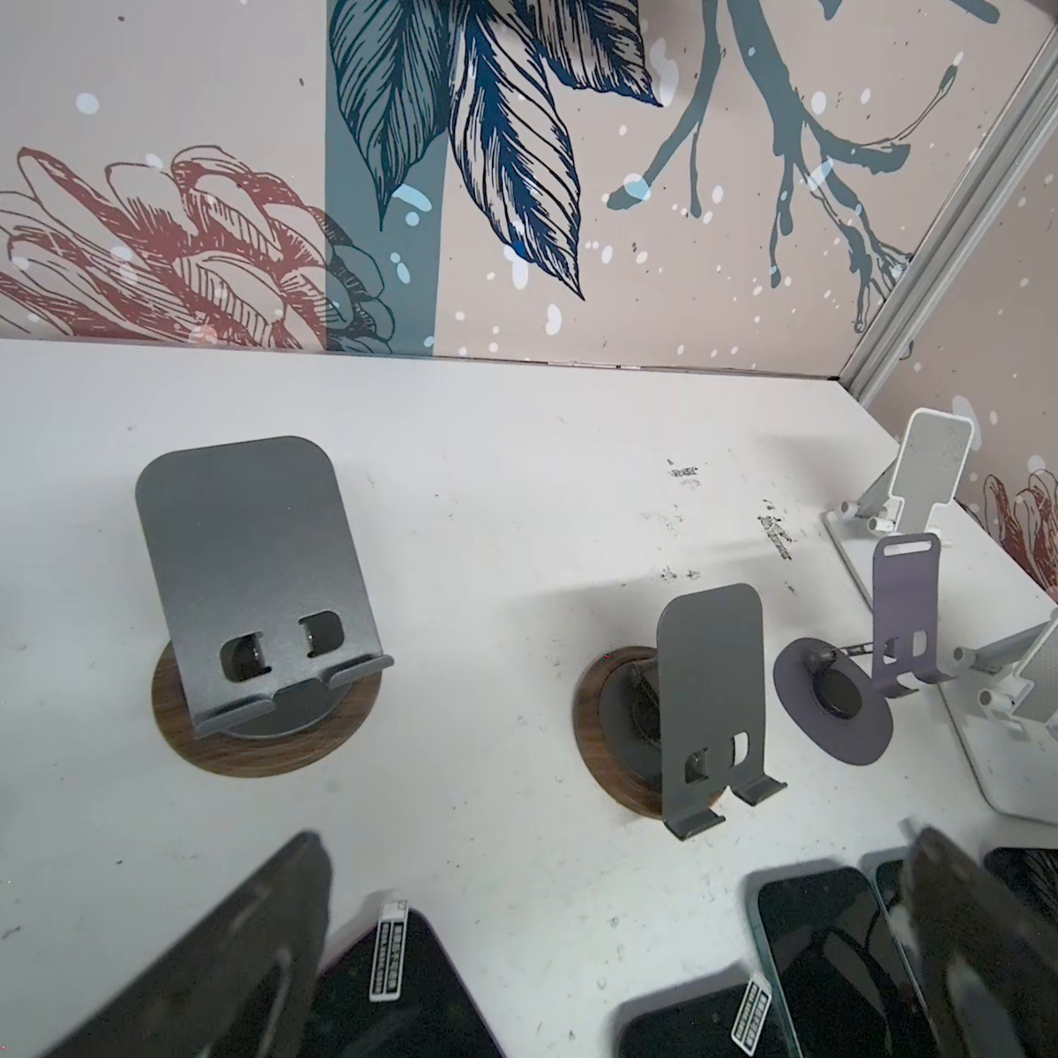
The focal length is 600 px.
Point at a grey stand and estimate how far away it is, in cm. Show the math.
Location: (242, 512)
Edge pixels: (229, 444), (301, 729)
Span in pixels = √((301 − 229)² + (729 − 444)²) = 294 px
Physical span ≈ 12.0 cm
Depth = focal length × physical span ÷ span in pixels = 600 × 12.0 ÷ 294 = 24.5 cm
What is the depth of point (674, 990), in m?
0.252
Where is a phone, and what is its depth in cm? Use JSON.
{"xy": [848, 1001], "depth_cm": 26.1}
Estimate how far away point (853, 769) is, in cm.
36.0
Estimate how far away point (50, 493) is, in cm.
30.9
